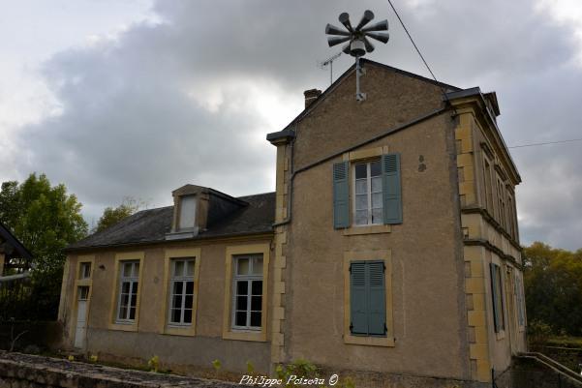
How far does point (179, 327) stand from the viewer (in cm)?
1245

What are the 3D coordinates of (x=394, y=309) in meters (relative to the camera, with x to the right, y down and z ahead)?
(2.03, 2.26, 8.86)

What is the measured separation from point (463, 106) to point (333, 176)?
308cm

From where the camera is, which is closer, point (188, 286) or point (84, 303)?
point (188, 286)

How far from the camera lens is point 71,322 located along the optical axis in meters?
15.3

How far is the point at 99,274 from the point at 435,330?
1124 centimetres

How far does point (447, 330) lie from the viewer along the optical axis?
27.2ft

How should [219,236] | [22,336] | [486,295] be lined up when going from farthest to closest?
1. [22,336]
2. [219,236]
3. [486,295]

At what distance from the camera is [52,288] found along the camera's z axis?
704 inches

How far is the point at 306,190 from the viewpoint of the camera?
10.7 meters

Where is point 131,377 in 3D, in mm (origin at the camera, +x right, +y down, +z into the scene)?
(-1455, 1676, 4113)

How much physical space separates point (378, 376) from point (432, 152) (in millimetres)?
4577

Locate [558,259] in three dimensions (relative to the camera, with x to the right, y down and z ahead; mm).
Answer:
(23768, 5856, 40156)

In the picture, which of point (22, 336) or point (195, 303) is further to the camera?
point (22, 336)

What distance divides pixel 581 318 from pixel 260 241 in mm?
31916

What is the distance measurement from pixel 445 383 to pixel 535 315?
32969 millimetres

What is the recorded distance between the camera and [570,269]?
125 feet

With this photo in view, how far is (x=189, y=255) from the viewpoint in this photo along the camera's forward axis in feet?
42.2

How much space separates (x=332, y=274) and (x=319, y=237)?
0.90 metres

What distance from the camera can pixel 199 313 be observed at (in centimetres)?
1211

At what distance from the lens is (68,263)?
16125 millimetres

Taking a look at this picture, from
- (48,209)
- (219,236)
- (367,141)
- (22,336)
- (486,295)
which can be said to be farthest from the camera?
(48,209)
